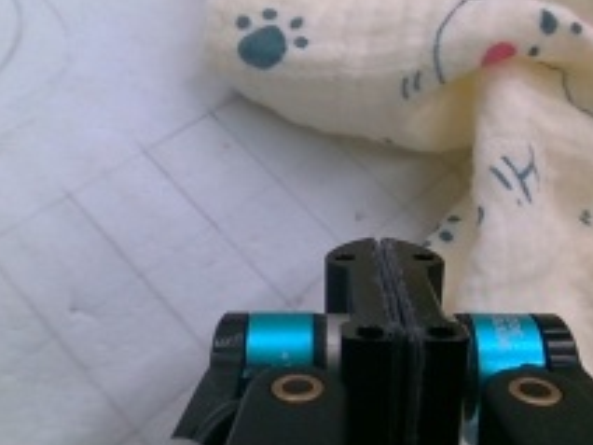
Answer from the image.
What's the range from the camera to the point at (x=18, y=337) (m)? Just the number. 0.113
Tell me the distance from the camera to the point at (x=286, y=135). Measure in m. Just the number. 0.150
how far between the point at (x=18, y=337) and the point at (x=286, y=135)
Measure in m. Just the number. 0.075
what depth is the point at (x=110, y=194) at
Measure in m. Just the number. 0.132
